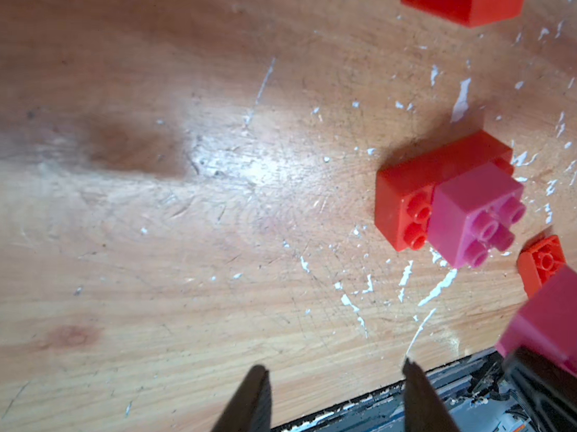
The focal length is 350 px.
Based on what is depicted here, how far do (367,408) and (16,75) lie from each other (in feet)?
1.09

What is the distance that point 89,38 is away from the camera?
0.08 meters

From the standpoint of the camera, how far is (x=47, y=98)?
0.09 m

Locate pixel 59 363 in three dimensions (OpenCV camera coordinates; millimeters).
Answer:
(-80, 48, 141)

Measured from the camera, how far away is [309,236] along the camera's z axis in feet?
0.51

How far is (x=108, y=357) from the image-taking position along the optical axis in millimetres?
149

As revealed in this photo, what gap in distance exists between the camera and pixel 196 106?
0.336 feet

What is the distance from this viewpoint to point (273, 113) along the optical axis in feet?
0.37

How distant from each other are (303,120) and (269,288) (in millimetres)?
77

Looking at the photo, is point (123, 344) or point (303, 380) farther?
point (303, 380)

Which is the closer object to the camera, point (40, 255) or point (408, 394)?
point (408, 394)

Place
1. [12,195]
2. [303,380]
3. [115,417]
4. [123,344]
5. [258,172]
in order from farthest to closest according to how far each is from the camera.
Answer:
[303,380] → [115,417] → [123,344] → [258,172] → [12,195]

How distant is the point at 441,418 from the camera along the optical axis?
0.07m

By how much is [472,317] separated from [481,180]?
0.692 feet

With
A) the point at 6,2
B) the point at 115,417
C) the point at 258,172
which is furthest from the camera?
the point at 115,417

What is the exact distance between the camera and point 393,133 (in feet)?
0.45

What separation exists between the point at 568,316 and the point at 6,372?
203 millimetres

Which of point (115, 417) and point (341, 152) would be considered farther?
point (115, 417)

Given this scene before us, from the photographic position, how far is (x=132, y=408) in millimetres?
175

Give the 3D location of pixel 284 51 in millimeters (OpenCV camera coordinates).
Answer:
(-1, -46, 102)

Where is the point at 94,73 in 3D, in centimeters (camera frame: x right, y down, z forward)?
(-4.6, -3.3, 8.9)

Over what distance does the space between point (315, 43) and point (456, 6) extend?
4.1 cm

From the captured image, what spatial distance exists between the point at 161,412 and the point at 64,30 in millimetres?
164
